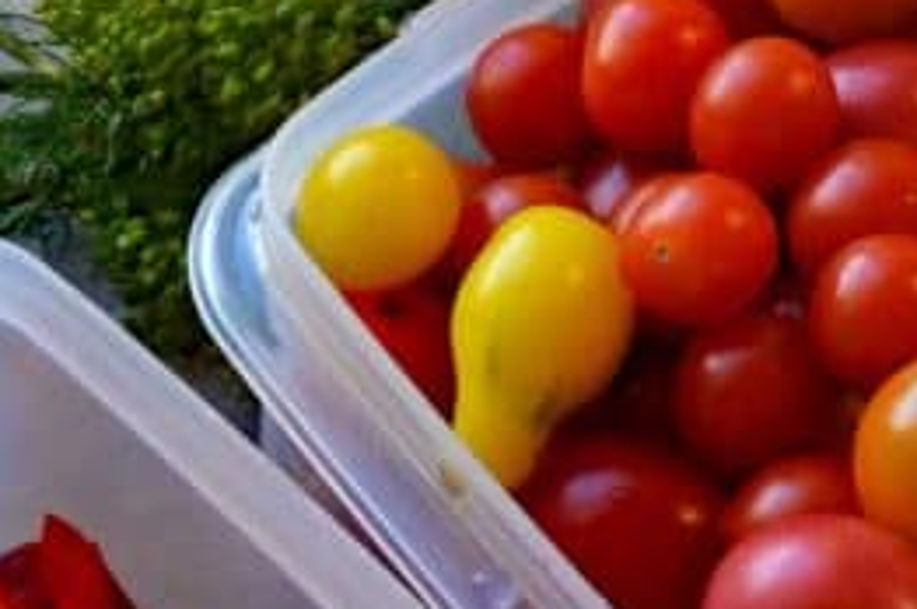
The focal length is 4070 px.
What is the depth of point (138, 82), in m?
0.528
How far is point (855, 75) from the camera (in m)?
0.491
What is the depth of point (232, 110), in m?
0.527
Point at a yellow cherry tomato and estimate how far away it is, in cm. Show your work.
Position in the image: (537, 334)
Edges: (491, 474), (575, 211)
Span in pixels = sqrt((575 - 491)**2 + (474 - 211)**2) = 276 px
Physical span ~ 3.2 cm
Distance from the camera = focal length * physical span / span in pixels = 4070 * 3.2 / 276 = 47.2 cm
